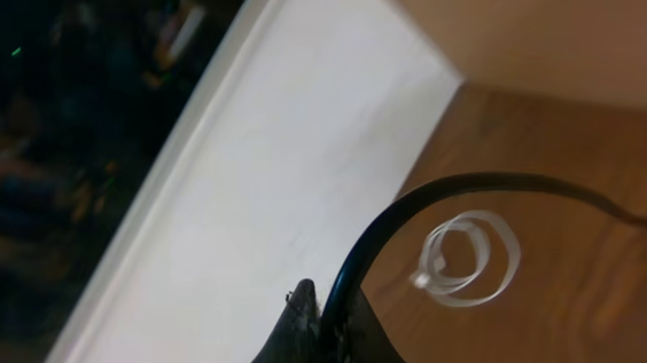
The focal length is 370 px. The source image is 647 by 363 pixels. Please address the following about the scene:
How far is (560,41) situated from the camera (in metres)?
0.434

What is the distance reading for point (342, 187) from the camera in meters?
0.608

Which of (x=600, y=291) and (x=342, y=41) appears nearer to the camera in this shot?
(x=600, y=291)

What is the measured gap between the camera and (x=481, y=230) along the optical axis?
1.796 feet

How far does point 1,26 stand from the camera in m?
1.683

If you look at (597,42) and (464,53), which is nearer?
(597,42)

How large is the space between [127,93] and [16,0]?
1.939 feet

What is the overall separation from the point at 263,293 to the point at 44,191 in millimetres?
1938

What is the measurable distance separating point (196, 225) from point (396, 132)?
0.353 metres

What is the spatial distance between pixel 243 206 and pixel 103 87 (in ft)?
6.044

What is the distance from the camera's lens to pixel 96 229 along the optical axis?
6.951ft

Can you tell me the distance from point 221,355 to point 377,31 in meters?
0.557

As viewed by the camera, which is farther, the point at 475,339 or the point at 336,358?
the point at 475,339

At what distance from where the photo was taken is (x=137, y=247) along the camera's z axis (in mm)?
467

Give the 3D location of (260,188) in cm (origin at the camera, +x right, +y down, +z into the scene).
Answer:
(-8.9, 1.0, 53.2)

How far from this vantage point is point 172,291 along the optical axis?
509 millimetres

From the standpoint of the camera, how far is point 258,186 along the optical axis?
52.9cm

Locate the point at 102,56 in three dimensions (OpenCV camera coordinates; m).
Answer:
(-1.146, -0.649, 1.903)

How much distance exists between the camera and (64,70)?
184.6cm

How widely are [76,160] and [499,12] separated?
2176 millimetres

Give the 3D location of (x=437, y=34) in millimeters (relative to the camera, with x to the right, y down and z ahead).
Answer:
(174, -224, 567)

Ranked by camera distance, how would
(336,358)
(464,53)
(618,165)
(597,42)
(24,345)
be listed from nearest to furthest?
(336,358) < (597,42) < (618,165) < (464,53) < (24,345)

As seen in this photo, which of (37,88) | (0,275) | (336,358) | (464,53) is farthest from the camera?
(0,275)
